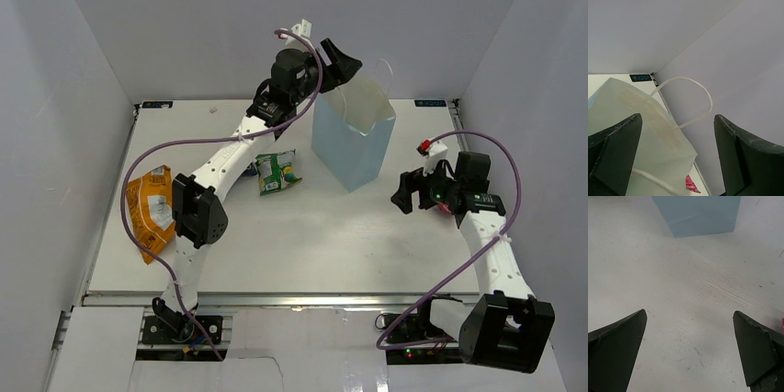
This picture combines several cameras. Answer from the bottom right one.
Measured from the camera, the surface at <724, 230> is 28.3cm away.
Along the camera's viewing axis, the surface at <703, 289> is 29.1cm out.
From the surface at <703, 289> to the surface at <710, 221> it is 11.4cm.
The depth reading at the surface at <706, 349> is 28.3cm.
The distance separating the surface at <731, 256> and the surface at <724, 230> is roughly 4.8cm.
